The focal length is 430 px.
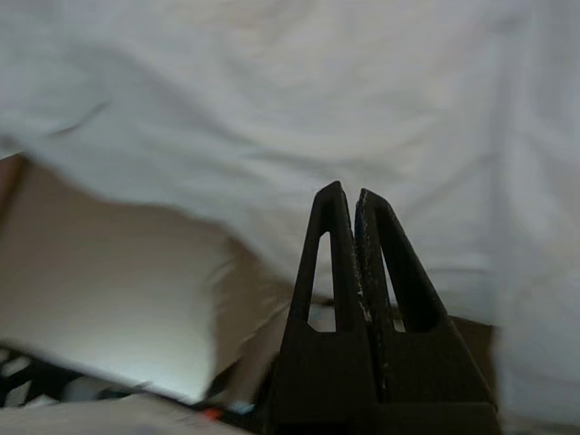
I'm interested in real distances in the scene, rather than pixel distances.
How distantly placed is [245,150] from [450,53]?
23.3cm

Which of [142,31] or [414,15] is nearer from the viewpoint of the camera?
[414,15]

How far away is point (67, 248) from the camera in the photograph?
5.228ft

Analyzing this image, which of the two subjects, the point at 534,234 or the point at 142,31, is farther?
the point at 142,31

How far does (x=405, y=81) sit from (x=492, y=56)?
0.280ft

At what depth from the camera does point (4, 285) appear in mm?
1689

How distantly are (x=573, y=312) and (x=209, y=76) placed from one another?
42.2 cm

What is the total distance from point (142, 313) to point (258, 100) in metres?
1.09

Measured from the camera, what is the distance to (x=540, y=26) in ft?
1.15

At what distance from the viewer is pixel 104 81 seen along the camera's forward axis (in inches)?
21.96

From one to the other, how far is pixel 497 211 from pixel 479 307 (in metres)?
0.12

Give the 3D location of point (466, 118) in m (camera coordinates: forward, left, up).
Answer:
(0.401, -0.172, 0.095)

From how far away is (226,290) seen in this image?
1.25m

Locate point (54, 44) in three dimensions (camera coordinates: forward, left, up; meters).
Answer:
(0.712, 0.376, 0.277)

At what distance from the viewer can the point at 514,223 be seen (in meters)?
0.34

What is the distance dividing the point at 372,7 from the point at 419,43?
2.46 inches

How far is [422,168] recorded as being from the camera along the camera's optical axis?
0.42 meters

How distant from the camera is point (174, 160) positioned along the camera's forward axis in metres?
0.55

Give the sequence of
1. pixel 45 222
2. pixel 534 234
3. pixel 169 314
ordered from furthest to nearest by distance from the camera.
pixel 45 222
pixel 169 314
pixel 534 234

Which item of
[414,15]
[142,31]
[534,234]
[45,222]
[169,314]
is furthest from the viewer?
[45,222]

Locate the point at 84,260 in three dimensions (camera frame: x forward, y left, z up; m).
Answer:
(1.543, 0.717, -0.152)

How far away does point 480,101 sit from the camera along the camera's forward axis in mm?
396

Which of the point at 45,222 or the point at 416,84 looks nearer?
the point at 416,84
